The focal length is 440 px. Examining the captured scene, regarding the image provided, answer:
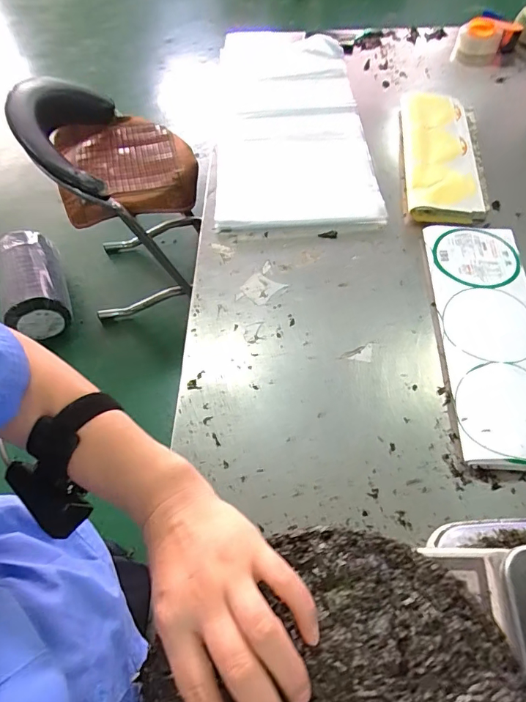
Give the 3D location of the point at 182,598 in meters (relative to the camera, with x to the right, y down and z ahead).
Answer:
(-0.046, 0.140, 0.250)

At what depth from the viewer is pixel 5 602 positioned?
0.990ft

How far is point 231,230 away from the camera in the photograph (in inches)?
37.73

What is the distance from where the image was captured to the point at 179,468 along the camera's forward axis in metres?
0.314

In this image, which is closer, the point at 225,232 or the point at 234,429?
the point at 234,429

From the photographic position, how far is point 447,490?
2.224 feet

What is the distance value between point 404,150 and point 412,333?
1.776 ft

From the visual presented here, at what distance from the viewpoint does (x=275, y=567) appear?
0.255 meters

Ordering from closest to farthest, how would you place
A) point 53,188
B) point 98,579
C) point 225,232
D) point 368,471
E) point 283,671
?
point 283,671
point 98,579
point 368,471
point 225,232
point 53,188

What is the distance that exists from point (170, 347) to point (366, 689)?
1.364 m

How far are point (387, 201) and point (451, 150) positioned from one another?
0.227m

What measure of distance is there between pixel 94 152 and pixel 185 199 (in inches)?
10.67

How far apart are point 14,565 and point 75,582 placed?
53 mm

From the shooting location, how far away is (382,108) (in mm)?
1254

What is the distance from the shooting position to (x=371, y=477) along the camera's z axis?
68.9cm

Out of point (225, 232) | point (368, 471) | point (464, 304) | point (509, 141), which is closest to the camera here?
point (368, 471)

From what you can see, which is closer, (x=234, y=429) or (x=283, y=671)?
(x=283, y=671)

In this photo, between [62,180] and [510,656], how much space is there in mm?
1145

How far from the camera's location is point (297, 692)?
0.230 metres

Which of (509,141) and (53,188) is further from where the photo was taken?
(53,188)

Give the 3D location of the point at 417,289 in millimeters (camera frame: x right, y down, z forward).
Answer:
(304, -121, 865)

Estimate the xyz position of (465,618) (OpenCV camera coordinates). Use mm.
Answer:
(113, 149, 245)

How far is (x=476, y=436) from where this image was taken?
691 millimetres
